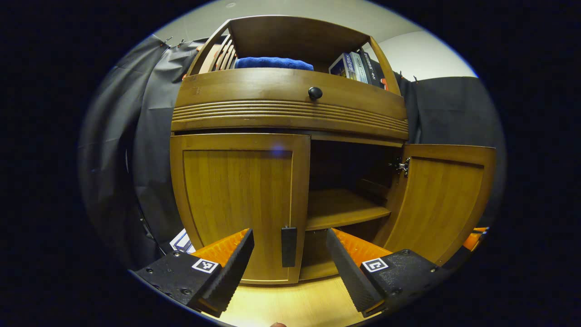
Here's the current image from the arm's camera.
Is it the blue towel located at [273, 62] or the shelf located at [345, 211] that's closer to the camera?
The blue towel.

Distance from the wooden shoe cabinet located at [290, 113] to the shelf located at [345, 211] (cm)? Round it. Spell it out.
Thirty-two centimetres.

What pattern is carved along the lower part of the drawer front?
The lower part of the drawer front bears a band of parallel horizontal grooves.

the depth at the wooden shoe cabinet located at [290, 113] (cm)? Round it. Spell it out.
Twenty-three centimetres.

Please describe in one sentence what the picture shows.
A wide-angle view shows a wooden cabinet with its right door open and its left door closed, with items on its upper shelf, dark drapes on either side and two gripper fingers in the foreground.

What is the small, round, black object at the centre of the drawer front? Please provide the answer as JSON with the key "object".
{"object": "drawer knob"}

